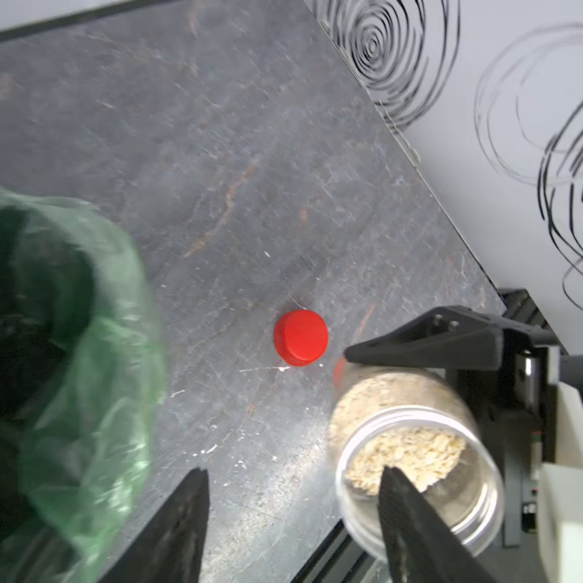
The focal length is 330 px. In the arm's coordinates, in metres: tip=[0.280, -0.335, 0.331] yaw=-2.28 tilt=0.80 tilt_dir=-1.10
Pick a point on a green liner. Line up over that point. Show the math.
Green liner: pixel (101, 312)
Spot straight below the gripper: (195, 408)
Gap right in the picture ≈ -0.068 m
Gap up in the picture ≈ 0.056 m
Picture right, in the arm's axes = (cos(yaw), sin(yaw)) = (cos(-2.28), sin(-2.28)) = (-0.651, -0.759)
Picture up, in the arm's axes = (-sin(yaw), cos(yaw)) = (0.759, -0.651)
Move = gap right * picture right + gap up * picture up = -0.068 * (-0.651, -0.759) + 0.056 * (0.759, -0.651) = (0.087, 0.015) m
New position = tip + move = (0.280, -0.335) + (0.087, 0.015) = (0.367, -0.320) m
Distance to move = sqrt(0.087^2 + 0.015^2) = 0.088 m
Lined up before the move (within 0.02 m)? 0.088 >= 0.02, so no
